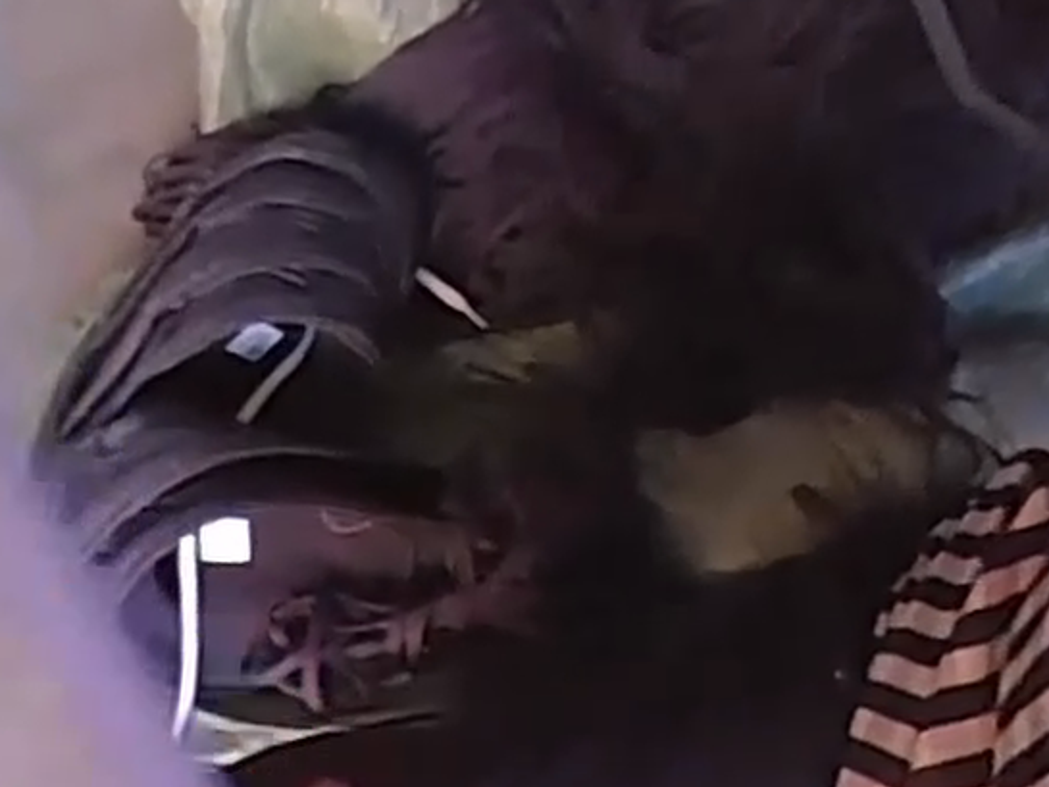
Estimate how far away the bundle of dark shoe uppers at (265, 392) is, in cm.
84.6
